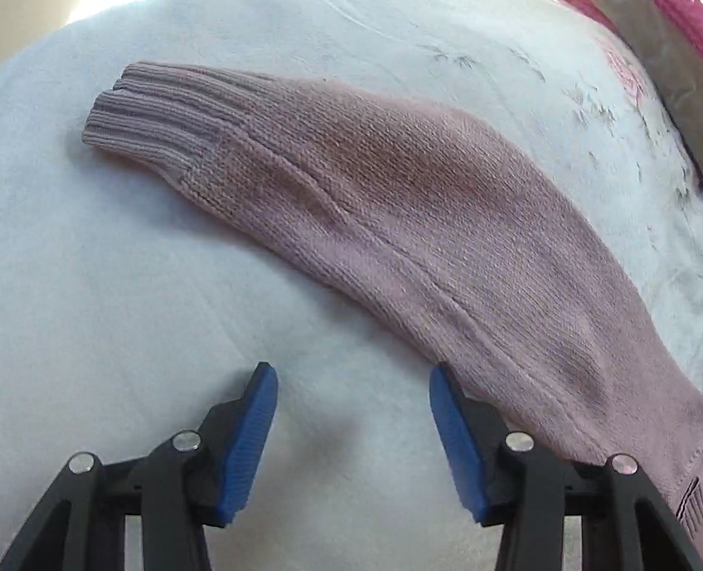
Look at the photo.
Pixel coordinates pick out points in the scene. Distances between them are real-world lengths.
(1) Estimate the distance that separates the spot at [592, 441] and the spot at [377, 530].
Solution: 145 mm
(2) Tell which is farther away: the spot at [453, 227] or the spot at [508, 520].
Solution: The spot at [453, 227]
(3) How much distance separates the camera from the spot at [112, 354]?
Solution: 116 mm
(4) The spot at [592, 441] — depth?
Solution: 178 mm
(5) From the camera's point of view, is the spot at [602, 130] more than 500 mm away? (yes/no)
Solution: No
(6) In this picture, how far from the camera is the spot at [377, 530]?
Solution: 130 mm
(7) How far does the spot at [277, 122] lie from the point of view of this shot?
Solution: 134 mm
